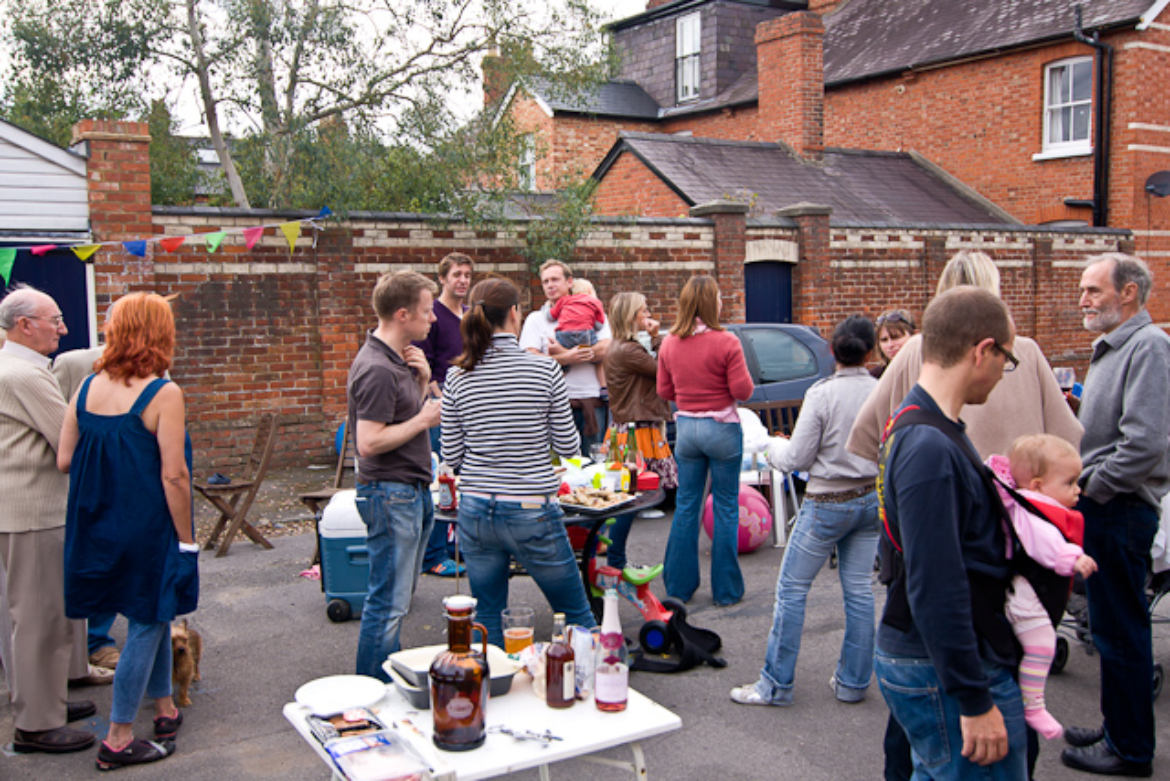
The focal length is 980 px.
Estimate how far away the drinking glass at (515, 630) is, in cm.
356.1
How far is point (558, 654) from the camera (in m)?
3.018
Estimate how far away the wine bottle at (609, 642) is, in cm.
298.0
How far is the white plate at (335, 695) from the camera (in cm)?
302.0
